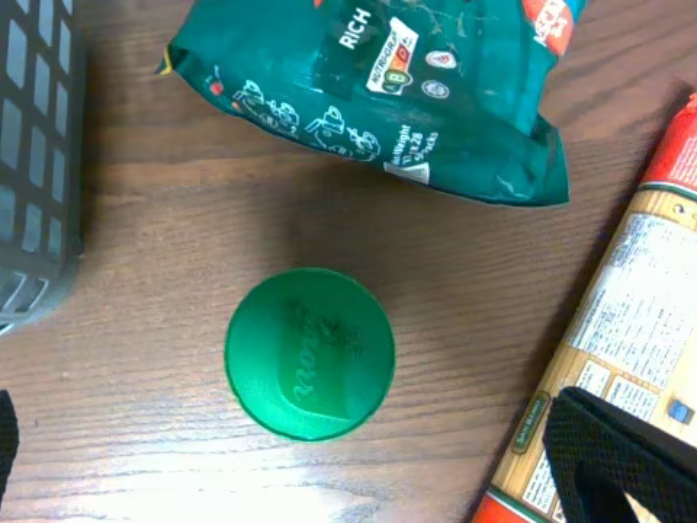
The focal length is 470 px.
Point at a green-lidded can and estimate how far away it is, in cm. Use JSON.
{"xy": [311, 353], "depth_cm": 17.7}
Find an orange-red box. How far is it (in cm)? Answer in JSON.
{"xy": [657, 334], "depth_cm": 22.7}
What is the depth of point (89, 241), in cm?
27.8
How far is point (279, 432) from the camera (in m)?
0.173
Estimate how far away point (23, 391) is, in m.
0.264
